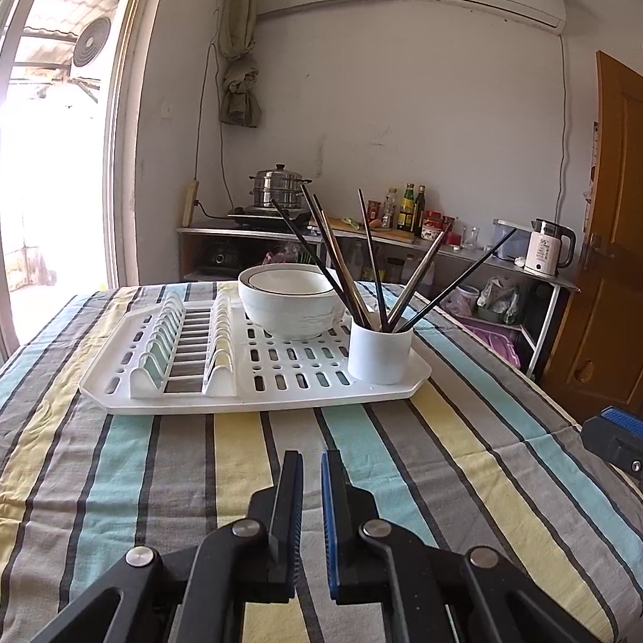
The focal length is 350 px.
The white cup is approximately 6.5 cm in width.
